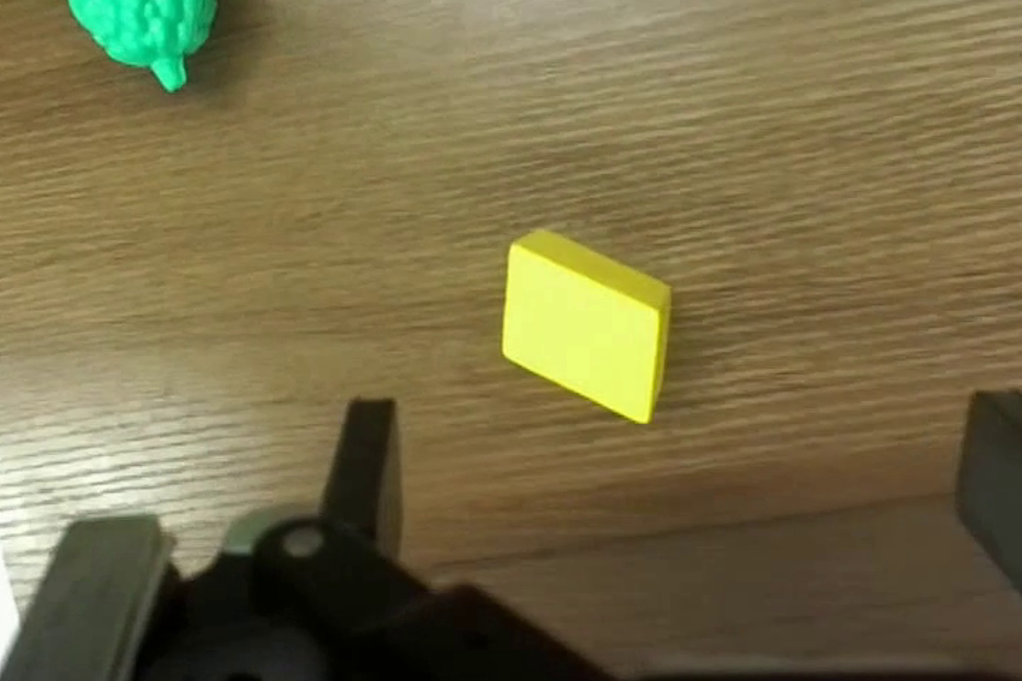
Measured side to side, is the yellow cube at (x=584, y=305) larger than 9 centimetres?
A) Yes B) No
B
